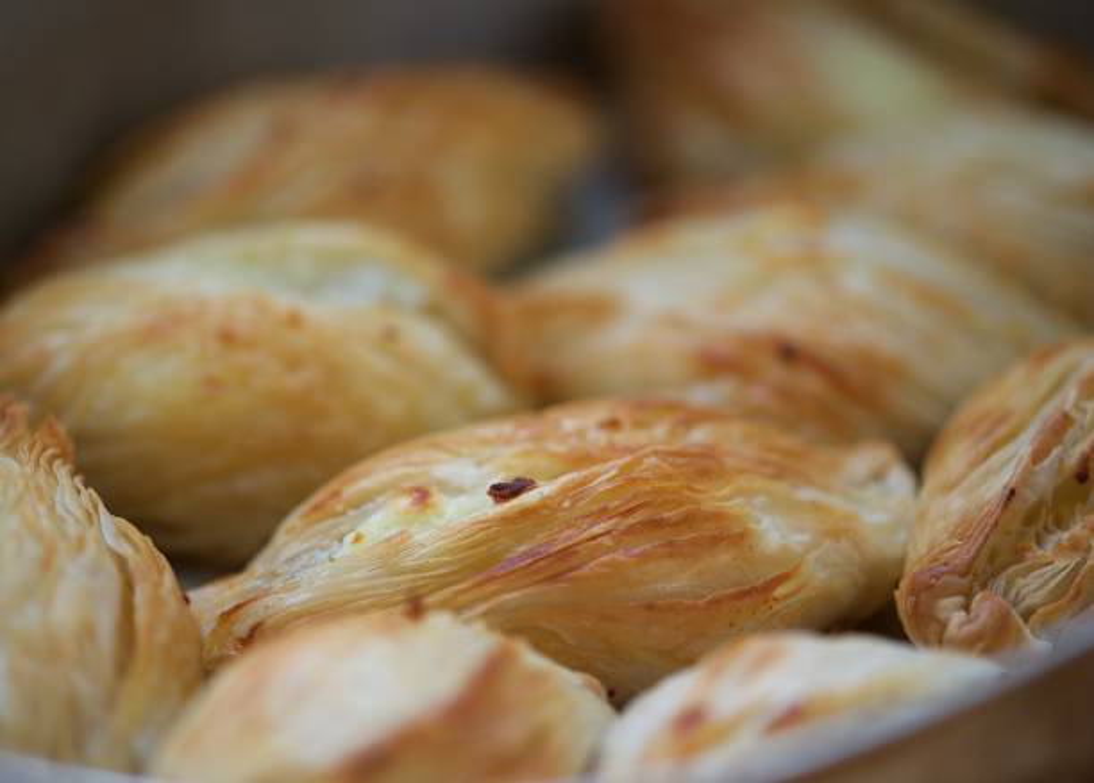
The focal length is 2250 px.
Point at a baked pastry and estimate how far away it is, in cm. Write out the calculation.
Location: (589, 535)
Opposite edges: (192, 594), (905, 519)
Span in pixels = sqrt((905 - 192)**2 + (594 - 519)**2) = 717 px
Actual span ~ 10.1 cm
Depth = focal length * actual span / span in pixels = 2250 * 10.1 / 717 = 31.7 cm
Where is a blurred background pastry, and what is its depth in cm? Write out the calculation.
Location: (349, 163)
Opposite edges: (16, 270), (596, 136)
Span in pixels = sqrt((596 - 16)**2 + (270 - 136)**2) = 595 px
Actual span ~ 12.0 cm
Depth = focal length * actual span / span in pixels = 2250 * 12.0 / 595 = 45.4 cm
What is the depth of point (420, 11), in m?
0.524
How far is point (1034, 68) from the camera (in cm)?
47.6
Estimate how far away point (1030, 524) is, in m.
0.318
